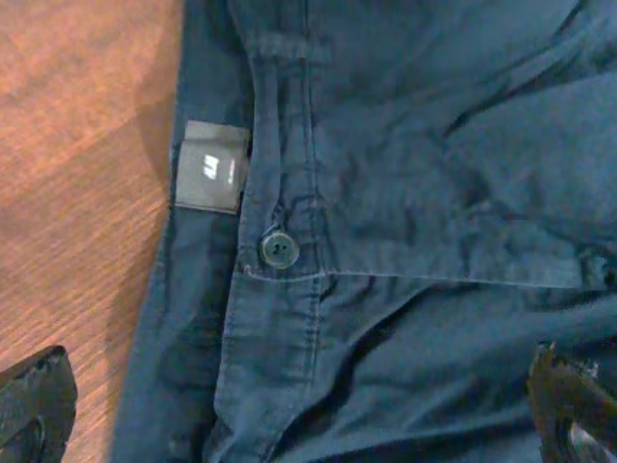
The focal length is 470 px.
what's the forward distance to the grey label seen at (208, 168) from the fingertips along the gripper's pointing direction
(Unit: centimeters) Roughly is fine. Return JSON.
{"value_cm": 13}

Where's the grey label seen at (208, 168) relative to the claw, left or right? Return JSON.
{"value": "left"}

